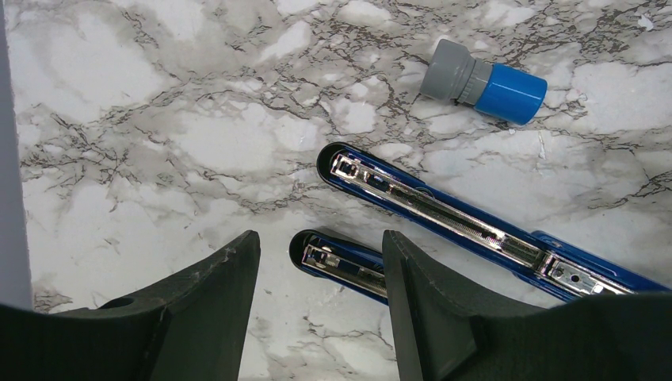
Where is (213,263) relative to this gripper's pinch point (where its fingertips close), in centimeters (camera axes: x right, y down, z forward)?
(-3.1, 0.2, -4.6)

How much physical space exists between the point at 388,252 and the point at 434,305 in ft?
0.192

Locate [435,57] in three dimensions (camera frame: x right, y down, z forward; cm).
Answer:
(5.3, -7.6, 18.9)

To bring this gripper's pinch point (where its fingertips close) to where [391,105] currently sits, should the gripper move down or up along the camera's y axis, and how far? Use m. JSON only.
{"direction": "up", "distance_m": 0.077}

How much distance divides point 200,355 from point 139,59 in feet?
0.841

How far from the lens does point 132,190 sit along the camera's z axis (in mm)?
267

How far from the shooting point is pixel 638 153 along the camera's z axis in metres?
0.199

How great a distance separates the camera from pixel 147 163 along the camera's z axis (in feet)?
0.864

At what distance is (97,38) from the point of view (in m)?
0.266

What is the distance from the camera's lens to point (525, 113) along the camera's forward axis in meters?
0.189

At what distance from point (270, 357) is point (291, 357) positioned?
0.016 m

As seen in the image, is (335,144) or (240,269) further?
(335,144)

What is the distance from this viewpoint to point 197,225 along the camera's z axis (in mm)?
258

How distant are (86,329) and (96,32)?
30.7 centimetres

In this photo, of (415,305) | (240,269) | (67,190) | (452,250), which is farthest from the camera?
(67,190)

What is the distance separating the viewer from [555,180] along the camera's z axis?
0.208m

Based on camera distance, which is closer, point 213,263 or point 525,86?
point 213,263

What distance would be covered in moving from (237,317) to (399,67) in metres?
0.180

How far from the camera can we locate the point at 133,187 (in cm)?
26.7

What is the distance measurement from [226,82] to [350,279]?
164mm

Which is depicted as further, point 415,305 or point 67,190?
point 67,190

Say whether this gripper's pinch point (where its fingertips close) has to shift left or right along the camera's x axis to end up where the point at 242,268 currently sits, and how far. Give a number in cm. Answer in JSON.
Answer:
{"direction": "left", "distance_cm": 2.6}

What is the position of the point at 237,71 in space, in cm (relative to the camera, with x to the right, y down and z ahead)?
(-7.3, -8.8, 24.5)

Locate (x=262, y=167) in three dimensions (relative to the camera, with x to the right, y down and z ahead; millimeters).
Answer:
(-55, -20, 245)

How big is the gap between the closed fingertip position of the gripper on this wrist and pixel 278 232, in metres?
0.103

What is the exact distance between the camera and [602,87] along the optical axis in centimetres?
20.0

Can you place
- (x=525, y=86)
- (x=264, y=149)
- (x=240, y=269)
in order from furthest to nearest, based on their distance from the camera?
(x=264, y=149) > (x=525, y=86) > (x=240, y=269)
